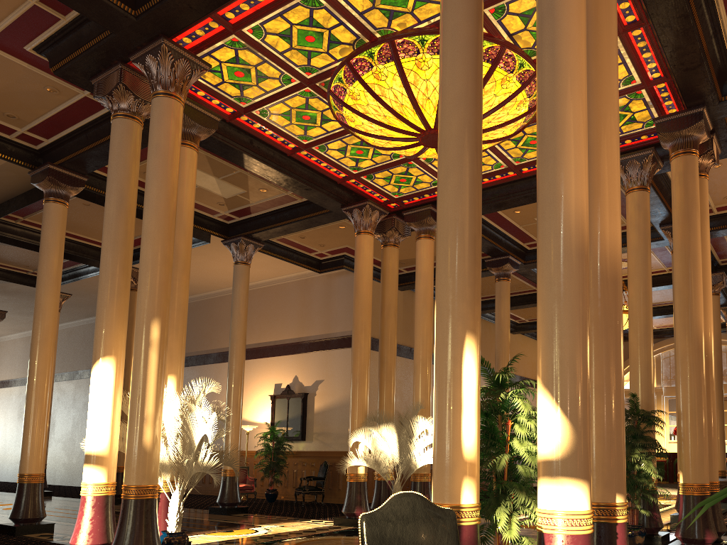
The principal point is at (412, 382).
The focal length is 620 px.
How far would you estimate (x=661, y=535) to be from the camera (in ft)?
28.9

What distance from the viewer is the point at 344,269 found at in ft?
51.1

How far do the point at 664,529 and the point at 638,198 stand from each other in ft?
18.4

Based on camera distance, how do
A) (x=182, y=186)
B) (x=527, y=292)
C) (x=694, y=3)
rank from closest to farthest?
(x=694, y=3) → (x=182, y=186) → (x=527, y=292)

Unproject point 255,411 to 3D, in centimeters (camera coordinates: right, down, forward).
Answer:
(-450, 83, 1781)

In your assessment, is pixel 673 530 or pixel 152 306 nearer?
pixel 152 306

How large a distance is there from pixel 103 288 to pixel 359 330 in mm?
4808

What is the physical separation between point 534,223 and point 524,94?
5.32 metres

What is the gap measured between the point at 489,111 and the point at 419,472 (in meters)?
6.10

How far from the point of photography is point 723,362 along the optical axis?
2333cm

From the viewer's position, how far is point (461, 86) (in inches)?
186

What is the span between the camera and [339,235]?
46.0ft

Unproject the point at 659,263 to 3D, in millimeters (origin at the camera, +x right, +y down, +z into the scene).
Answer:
(6342, -3071, 15951)

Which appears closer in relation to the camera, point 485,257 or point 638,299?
point 638,299

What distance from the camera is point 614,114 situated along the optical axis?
498 cm

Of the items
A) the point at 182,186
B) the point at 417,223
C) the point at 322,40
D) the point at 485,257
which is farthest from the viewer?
the point at 485,257

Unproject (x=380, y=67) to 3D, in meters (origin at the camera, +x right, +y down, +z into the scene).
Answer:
(-0.44, -3.83, 7.51)

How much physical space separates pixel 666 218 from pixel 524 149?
3.85 metres

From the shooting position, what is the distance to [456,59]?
4768mm

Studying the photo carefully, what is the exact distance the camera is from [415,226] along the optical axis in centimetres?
1178

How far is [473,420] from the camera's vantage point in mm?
4477

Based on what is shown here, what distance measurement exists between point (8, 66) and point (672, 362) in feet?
74.9

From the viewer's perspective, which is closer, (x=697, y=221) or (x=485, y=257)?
(x=697, y=221)
